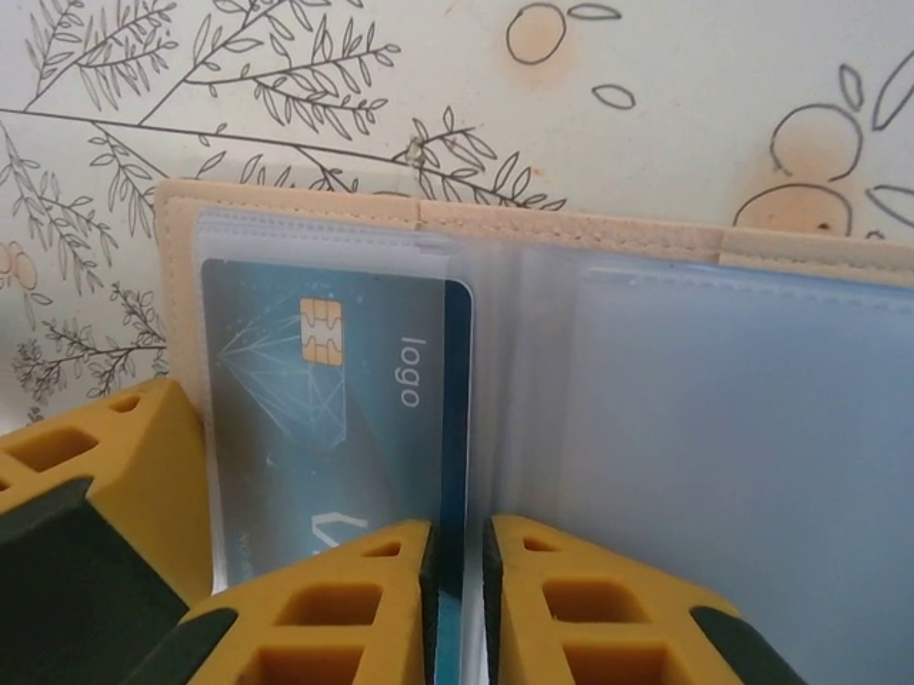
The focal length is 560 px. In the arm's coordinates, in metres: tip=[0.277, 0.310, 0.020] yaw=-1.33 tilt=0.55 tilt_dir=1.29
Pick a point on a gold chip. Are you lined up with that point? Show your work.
Gold chip: at (324, 331)
Spot straight below the gripper: (470, 537)
Offset right in the picture ~ -0.023 m
Offset up in the picture ~ 0.035 m
Picture right, in the arm's axes = (cos(yaw), sin(yaw)) = (cos(-1.33), sin(-1.33)) = (0.238, -0.971)
Picture up, in the arm's axes = (-sin(yaw), cos(yaw)) = (0.971, 0.238)
Move = offset right * picture right + offset up * picture up = -0.023 * (0.238, -0.971) + 0.035 * (0.971, 0.238) = (0.029, 0.031) m
Target = tip + move = (0.277, 0.310) + (0.029, 0.031) = (0.306, 0.341) m
Length of the move = sqrt(0.029**2 + 0.031**2) = 0.042 m
Lined up (within 0.02 m)? 0.042 >= 0.02, so no
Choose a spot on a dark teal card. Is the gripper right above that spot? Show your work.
Dark teal card: at (329, 413)
Spot straight below the gripper: (470, 537)
Offset right in the picture ~ -0.025 m
Offset up in the picture ~ 0.021 m
Picture right, in the arm's axes = (cos(yaw), sin(yaw)) = (cos(-1.33), sin(-1.33)) = (0.238, -0.971)
Picture up, in the arm's axes = (-sin(yaw), cos(yaw)) = (0.971, 0.238)
Move = offset right * picture right + offset up * picture up = -0.025 * (0.238, -0.971) + 0.021 * (0.971, 0.238) = (0.014, 0.029) m
Target = tip + move = (0.277, 0.310) + (0.014, 0.029) = (0.291, 0.339) m
Length of the move = sqrt(0.014**2 + 0.029**2) = 0.032 m
Lined up (within 0.02 m)? 0.032 >= 0.02, so no
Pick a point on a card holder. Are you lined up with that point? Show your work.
Card holder: at (601, 236)
Spot straight below the gripper: (470, 537)
Offset right in the picture ~ 0.021 m
Offset up in the picture ~ 0.051 m
Picture right, in the arm's axes = (cos(yaw), sin(yaw)) = (cos(-1.33), sin(-1.33)) = (0.238, -0.971)
Picture up, in the arm's axes = (-sin(yaw), cos(yaw)) = (0.971, 0.238)
Move = offset right * picture right + offset up * picture up = 0.021 * (0.238, -0.971) + 0.051 * (0.971, 0.238) = (0.055, -0.008) m
Target = tip + move = (0.277, 0.310) + (0.055, -0.008) = (0.332, 0.302) m
Length of the move = sqrt(0.055**2 + (-0.008)**2) = 0.056 m
Lined up (within 0.02 m)? 0.056 >= 0.02, so no
